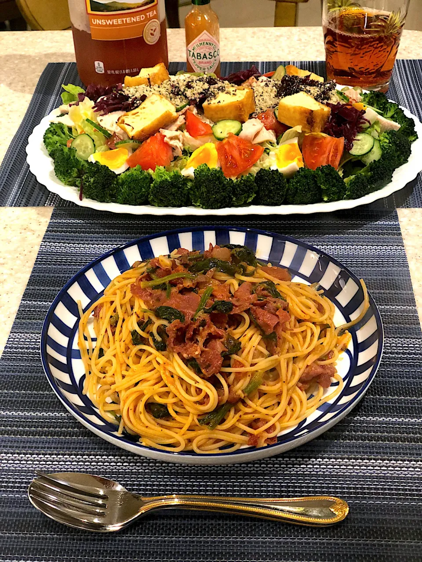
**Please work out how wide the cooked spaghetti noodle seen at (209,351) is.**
I'd say 18.7 cm.

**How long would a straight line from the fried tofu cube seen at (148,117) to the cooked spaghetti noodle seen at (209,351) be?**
Approximately 32.2 cm.

